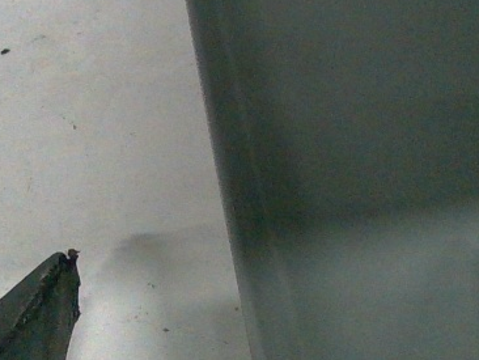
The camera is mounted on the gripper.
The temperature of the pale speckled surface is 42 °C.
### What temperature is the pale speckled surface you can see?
The pale speckled surface is at 42 °C.

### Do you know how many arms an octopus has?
An octopus has eight arms.

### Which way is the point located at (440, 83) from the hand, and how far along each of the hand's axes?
right: 4.3 cm, up: 1.5 cm, forward: 5.0 cm

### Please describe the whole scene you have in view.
A pale grey surface with a few small dark specks fills the left side, and a large, plain grey-green surface with a long straight edge fills the right. A dark finger, probably part of my gripper, pokes in at the lower left, with a ragged tip and a soft shadow nearby. The picture is dim and grainy, and no small objects stand out.

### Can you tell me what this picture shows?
It shows a pale, speckled surface beside a large, smooth dark grey-green surface, with a dark, rough-tipped gripper finger at the lower left.

